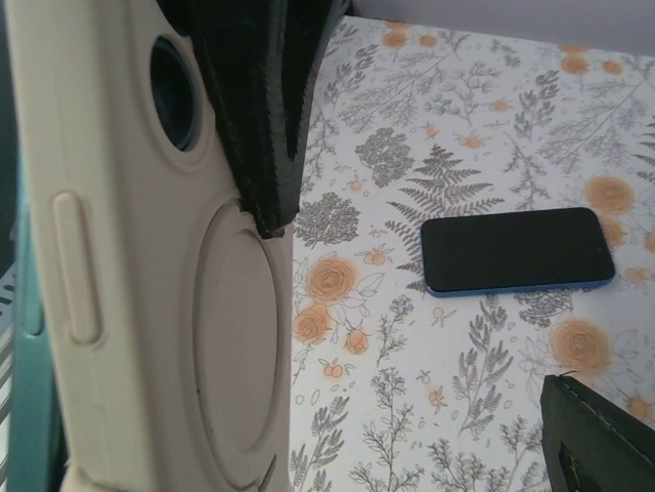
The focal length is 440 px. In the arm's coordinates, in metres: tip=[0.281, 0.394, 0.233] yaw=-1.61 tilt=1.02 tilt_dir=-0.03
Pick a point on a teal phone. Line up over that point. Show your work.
Teal phone: at (37, 443)
Going straight down, the gripper lands at: (404, 489)
Offset right in the image ≈ -0.045 m
Offset up in the image ≈ -0.015 m, after correcting for the viewing angle (in raw pixels, the point is above the landing spot)
Image right, in the arm's axes = (cos(yaw), sin(yaw)) = (cos(-1.61), sin(-1.61)) = (-0.039, -0.999)
Image up, in the arm's axes = (-sin(yaw), cos(yaw)) = (0.999, -0.039)
Move = offset right × image right + offset up × image up = -0.045 × (-0.039, -0.999) + (-0.015) × (0.999, -0.039) = (-0.013, 0.046) m
Goal = tip + move = (0.281, 0.394) + (-0.013, 0.046) = (0.268, 0.440) m
Distance to move = √((-0.013)² + 0.046²) = 0.048 m
Already lined up (within 0.02 m)? 0.048 ≥ 0.02, so no
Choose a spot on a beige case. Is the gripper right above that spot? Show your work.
Beige case: at (164, 279)
Going straight down, the gripper lands at: (404, 489)
Offset right in the image ≈ -0.029 m
Offset up in the image ≈ 0.004 m
Image right, in the arm's axes = (cos(yaw), sin(yaw)) = (cos(-1.61), sin(-1.61)) = (-0.039, -0.999)
Image up, in the arm's axes = (-sin(yaw), cos(yaw)) = (0.999, -0.039)
Move = offset right × image right + offset up × image up = -0.029 × (-0.039, -0.999) + 0.004 × (0.999, -0.039) = (0.005, 0.029) m
Goal = tip + move = (0.281, 0.394) + (0.005, 0.029) = (0.286, 0.423) m
Distance to move = √(0.005² + 0.029²) = 0.029 m
Lined up (within 0.02 m)? 0.029 ≥ 0.02, so no
